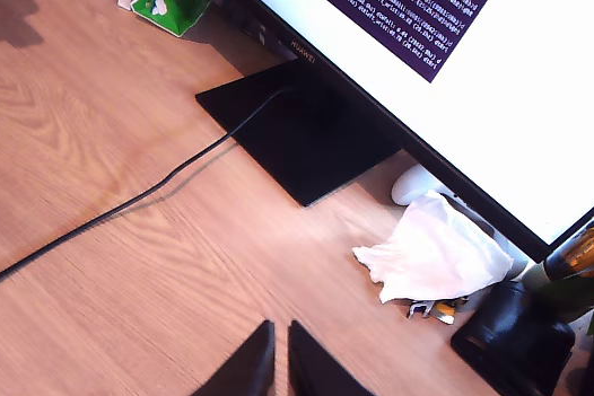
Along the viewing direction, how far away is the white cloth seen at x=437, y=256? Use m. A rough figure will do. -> Approximately 0.48m.
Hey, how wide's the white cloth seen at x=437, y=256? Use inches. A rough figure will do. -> Approximately 4in.
